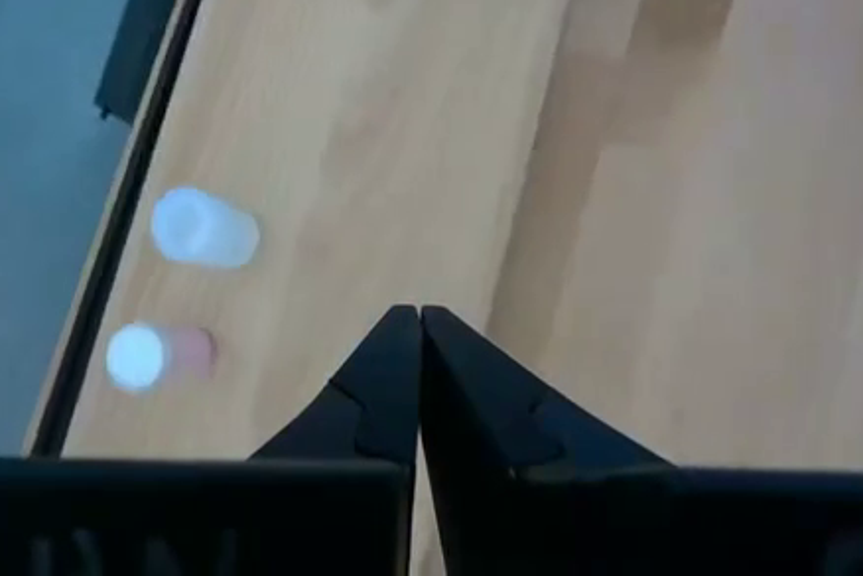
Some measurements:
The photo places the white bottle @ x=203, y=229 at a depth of 11.1in.
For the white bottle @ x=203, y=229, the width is 1.3in.
